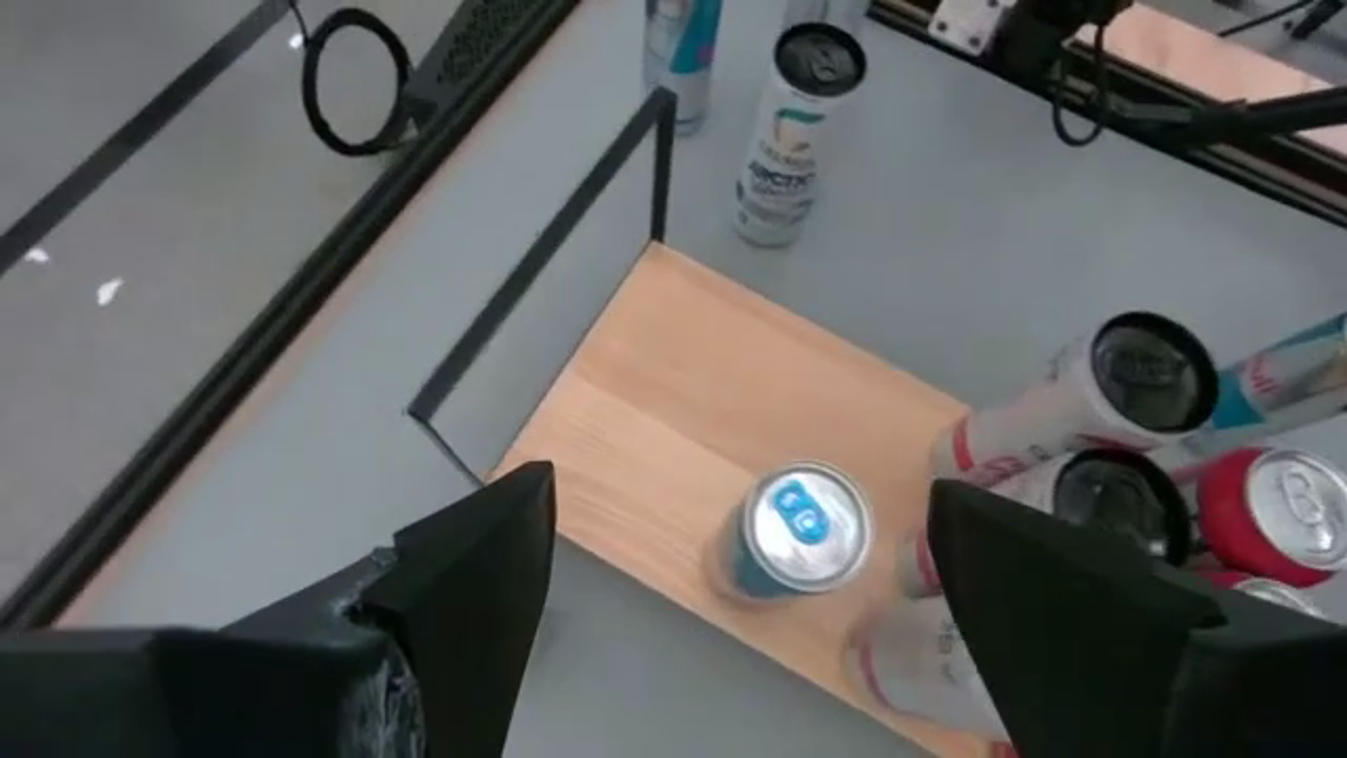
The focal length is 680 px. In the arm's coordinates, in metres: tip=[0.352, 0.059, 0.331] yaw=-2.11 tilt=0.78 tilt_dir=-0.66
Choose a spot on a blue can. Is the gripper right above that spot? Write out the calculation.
Blue can: at (802, 531)
Going straight down, the gripper lands at: (634, 641)
Gap right in the image: about 0.055 m
Gap up in the image: about 0.029 m
Image right, in the arm's axes = (cos(yaw), sin(yaw)) = (cos(-2.11), sin(-2.11)) = (-0.513, -0.858)
Image up, in the arm's axes = (-sin(yaw), cos(yaw)) = (0.858, -0.513)
Move = gap right * image right + gap up * image up = 0.055 * (-0.513, -0.858) + 0.029 * (0.858, -0.513) = (-0.003, -0.062) m
Goal = tip + move = (0.352, 0.059) + (-0.003, -0.062) = (0.349, -0.003) m
Distance to move = sqrt((-0.003)^2 + (-0.062)^2) = 0.062 m
Lined up (within 0.02 m)? 0.062 >= 0.02, so no
